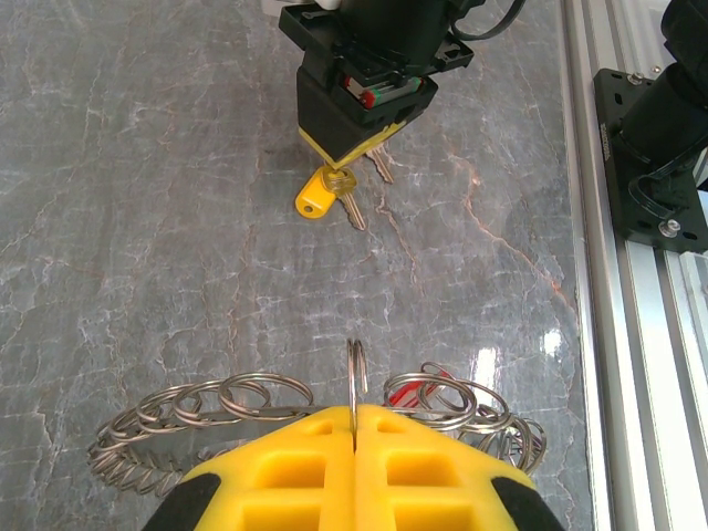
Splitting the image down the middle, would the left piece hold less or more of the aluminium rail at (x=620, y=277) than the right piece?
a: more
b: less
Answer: b
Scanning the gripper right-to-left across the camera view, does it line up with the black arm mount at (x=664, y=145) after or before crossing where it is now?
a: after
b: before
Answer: b
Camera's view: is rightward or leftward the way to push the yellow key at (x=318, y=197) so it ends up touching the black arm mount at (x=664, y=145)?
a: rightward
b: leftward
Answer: a
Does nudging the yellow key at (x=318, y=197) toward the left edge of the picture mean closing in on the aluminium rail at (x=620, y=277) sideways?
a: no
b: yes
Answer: a
